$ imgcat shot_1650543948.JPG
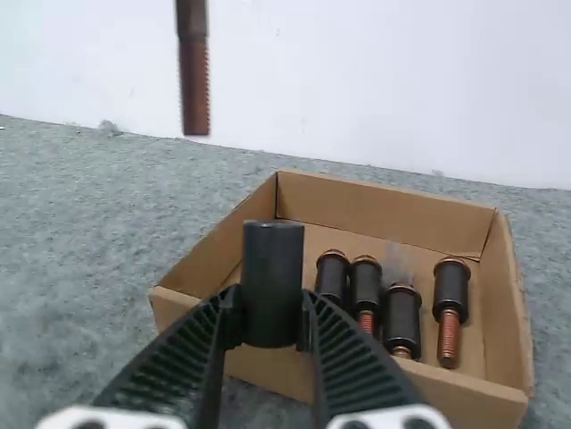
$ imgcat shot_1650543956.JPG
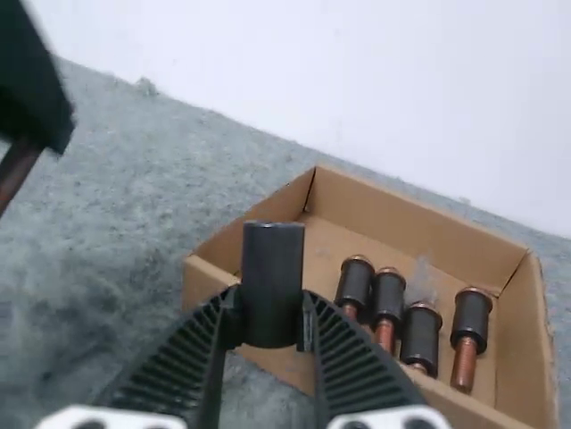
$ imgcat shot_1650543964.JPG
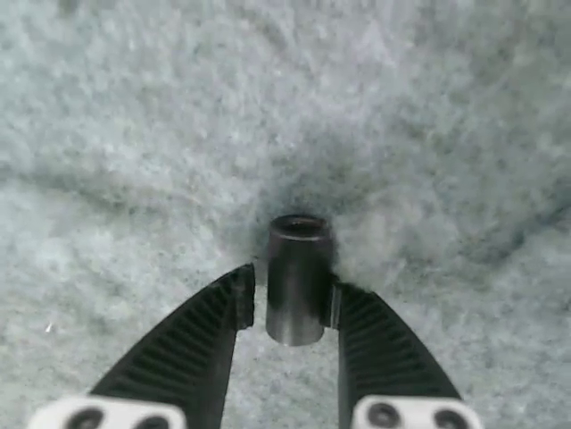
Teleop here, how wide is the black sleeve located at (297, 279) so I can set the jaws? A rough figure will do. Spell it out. two centimetres
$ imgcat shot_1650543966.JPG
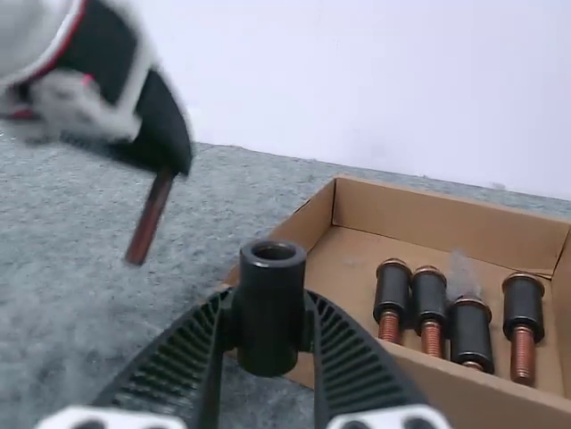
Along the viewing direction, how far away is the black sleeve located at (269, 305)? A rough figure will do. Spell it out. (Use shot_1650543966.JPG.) eleven centimetres
